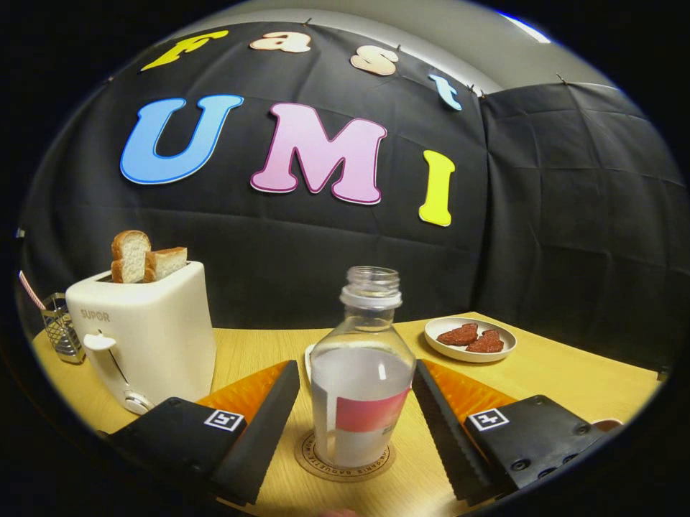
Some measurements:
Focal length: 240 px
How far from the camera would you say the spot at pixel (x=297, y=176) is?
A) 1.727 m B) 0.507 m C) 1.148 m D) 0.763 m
B

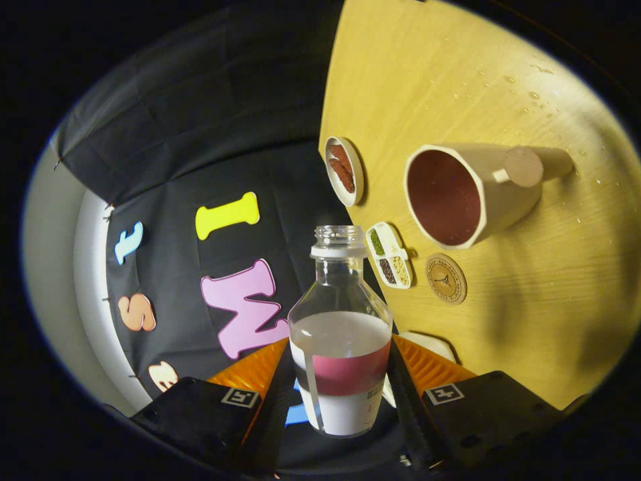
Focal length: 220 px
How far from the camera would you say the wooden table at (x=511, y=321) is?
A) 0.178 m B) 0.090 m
A

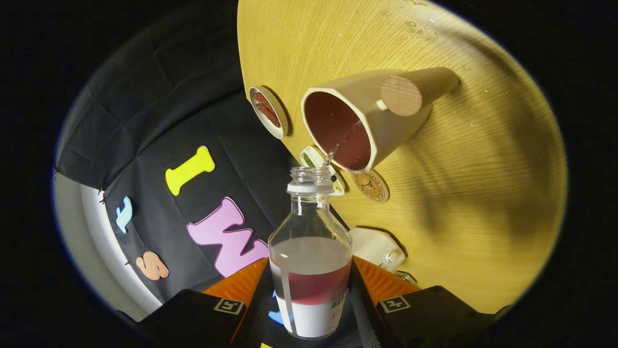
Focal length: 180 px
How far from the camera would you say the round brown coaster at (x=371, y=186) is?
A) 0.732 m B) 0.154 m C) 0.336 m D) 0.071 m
C

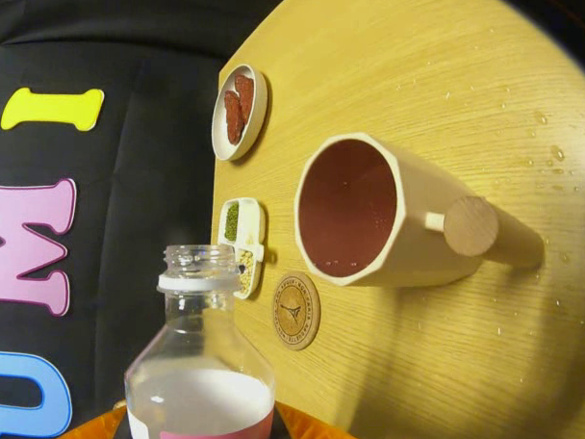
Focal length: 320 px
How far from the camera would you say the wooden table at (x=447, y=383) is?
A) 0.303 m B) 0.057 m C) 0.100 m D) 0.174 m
D

